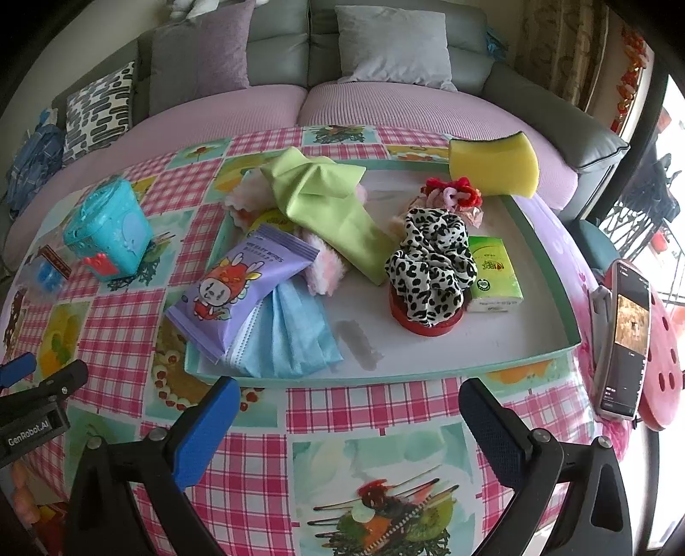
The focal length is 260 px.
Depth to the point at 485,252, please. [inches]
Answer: The point at 485,252 sits about 7.6 inches away.
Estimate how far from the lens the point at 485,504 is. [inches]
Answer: 4.7 inches from the camera.
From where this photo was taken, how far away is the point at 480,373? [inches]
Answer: The camera is 6.7 inches from the point at 480,373.
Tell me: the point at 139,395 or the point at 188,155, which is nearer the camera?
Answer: The point at 139,395 is nearer.
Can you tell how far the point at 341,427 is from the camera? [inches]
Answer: 6.1 inches or so.
